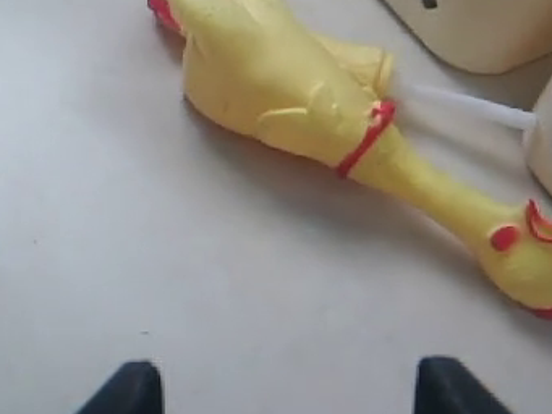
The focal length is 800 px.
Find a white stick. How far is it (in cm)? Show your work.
Pixel: (484, 109)
Edge pixels: (396, 85), (535, 123)
Size in the image = √((535 - 396)² + (123 - 85)²) = 144 px
True size ≈ 9.0 cm
Distance from the camera = focal length · true size / size in the image = 800 · 9.0 / 144 = 50.0 cm
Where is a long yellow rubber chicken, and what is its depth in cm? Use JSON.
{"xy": [290, 88], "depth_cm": 43.4}
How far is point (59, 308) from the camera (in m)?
0.411
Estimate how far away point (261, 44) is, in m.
0.434
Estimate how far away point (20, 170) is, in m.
0.453
